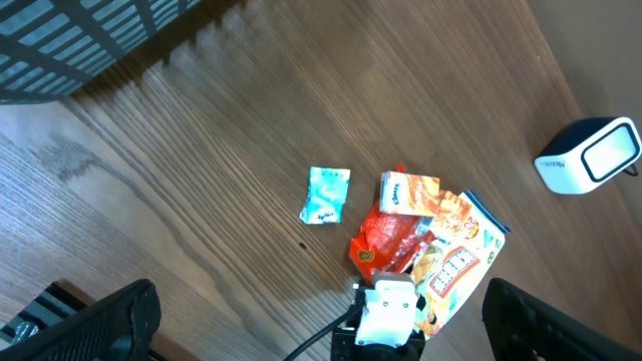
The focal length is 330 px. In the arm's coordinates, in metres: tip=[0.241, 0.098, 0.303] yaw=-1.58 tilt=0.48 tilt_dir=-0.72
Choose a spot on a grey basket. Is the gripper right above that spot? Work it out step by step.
Grey basket: pixel (65, 36)
Where the gripper would land: (235, 183)
Error right in the picture: about -0.113 m
Error up in the picture: about 0.112 m
Picture right, in the arm's axes = (cos(yaw), sin(yaw)) = (cos(-1.58), sin(-1.58)) = (-0.009, -1.000)
Picture up, in the arm's axes = (-sin(yaw), cos(yaw)) = (1.000, -0.009)
Move = error right * picture right + error up * picture up = -0.113 * (-0.009, -1.000) + 0.112 * (1.000, -0.009) = (0.113, 0.112) m
Target = tip + move = (0.241, 0.098) + (0.113, 0.112) = (0.354, 0.210) m
Distance to move = sqrt(0.113^2 + 0.112^2) = 0.159 m
Lined up (within 0.02 m)? 0.159 >= 0.02, so no
